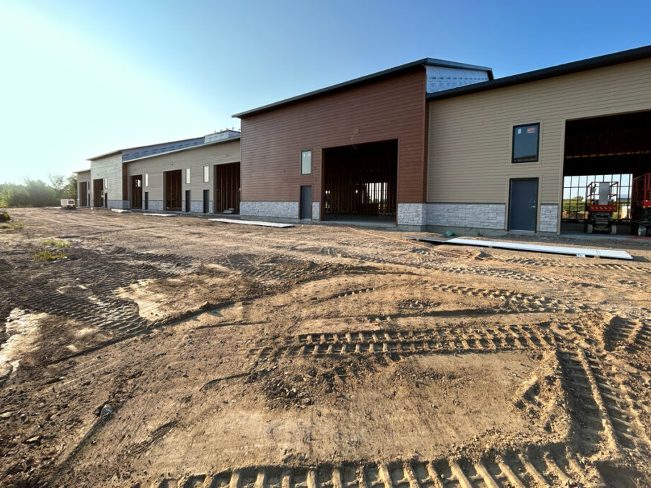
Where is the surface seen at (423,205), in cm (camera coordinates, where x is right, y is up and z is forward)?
(513, 202, 1778)

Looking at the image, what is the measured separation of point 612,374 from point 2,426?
517cm

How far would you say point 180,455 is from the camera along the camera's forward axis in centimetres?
233

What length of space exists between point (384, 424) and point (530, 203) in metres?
15.7

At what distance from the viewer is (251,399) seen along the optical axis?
2.95m

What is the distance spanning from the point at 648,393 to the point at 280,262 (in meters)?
7.01

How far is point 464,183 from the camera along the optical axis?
16.9 metres

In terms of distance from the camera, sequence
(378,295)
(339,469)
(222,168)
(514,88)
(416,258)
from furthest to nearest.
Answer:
1. (222,168)
2. (514,88)
3. (416,258)
4. (378,295)
5. (339,469)

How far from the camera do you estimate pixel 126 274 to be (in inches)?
297

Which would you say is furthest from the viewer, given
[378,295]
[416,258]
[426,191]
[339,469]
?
[426,191]

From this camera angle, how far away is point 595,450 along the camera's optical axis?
7.32 ft

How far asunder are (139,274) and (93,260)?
2597 millimetres

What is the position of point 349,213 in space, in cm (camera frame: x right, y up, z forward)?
(257, 314, 3566)

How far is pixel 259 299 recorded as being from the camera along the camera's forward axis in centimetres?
573

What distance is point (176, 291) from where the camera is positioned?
244 inches

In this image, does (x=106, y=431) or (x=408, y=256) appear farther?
(x=408, y=256)

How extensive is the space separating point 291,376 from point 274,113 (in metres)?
24.4

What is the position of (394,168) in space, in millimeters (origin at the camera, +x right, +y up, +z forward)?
(6364, 6944, 31519)

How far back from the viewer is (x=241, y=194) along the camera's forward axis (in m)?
27.8

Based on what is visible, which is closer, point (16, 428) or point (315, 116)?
point (16, 428)

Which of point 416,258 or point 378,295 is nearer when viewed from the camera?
point 378,295

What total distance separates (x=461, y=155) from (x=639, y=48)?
7145 mm

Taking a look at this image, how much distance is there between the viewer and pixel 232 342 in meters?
4.06
